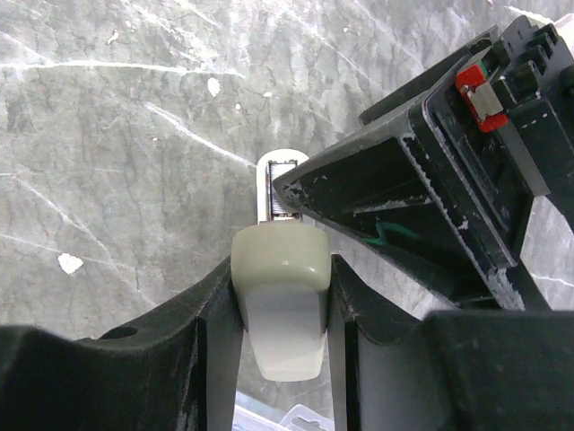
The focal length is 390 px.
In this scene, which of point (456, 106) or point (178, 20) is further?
point (178, 20)

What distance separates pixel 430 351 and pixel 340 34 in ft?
0.68

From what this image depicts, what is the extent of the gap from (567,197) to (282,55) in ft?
0.48

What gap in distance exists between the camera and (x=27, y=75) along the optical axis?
160 millimetres

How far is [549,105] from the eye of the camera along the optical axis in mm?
103

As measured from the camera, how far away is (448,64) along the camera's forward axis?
18.2 cm

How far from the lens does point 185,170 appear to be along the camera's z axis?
19.5 centimetres

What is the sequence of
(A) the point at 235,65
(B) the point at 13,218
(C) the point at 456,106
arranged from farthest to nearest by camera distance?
(A) the point at 235,65 → (B) the point at 13,218 → (C) the point at 456,106

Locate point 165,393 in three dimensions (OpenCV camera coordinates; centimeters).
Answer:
(-1.9, 2.8, 6.2)

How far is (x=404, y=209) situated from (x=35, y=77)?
0.15m

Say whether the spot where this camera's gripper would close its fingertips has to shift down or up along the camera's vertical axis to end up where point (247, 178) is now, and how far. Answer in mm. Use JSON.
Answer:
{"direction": "up", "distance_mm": 38}

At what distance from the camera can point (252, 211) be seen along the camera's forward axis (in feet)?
0.71

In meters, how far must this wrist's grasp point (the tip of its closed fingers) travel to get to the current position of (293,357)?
0.04

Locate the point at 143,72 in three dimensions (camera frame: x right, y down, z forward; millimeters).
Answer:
(-64, -64, 177)

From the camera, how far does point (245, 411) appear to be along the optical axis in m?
0.20

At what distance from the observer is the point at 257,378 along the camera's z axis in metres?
0.24

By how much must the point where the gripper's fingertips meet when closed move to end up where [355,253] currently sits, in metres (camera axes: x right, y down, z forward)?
(0.045, 0.007, 0.105)

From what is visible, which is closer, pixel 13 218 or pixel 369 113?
pixel 13 218

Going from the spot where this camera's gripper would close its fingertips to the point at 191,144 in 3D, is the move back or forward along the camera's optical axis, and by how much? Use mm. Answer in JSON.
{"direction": "forward", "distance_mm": 44}

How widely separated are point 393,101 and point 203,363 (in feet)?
0.58

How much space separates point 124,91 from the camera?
175 mm

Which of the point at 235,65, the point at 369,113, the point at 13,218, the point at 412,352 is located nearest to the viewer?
the point at 412,352

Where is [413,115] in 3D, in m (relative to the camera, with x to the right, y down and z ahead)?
(0.031, -0.025, 0.095)

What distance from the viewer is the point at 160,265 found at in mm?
201

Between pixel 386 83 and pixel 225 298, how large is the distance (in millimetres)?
179

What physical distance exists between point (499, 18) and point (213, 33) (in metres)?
0.20

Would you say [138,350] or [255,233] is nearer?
[138,350]
